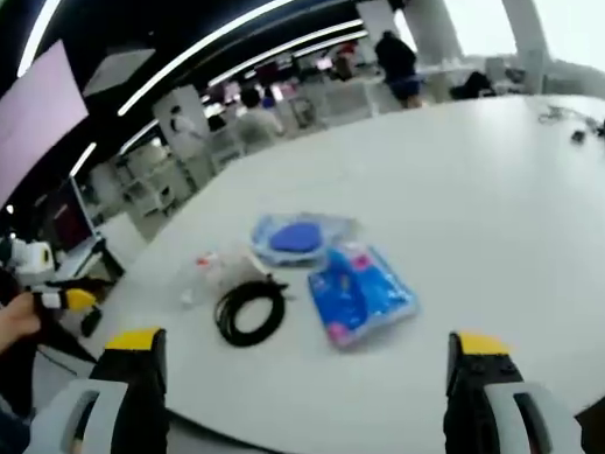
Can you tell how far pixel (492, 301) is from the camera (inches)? Estimated at 8.2in.
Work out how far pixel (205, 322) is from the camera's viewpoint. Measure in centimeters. It's about 35.8cm away.
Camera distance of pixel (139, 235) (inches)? About 78.1in from the camera.
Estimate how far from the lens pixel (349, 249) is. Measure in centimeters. It's 35.7cm away.
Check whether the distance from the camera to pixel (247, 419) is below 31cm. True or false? true
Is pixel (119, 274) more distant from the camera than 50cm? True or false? true
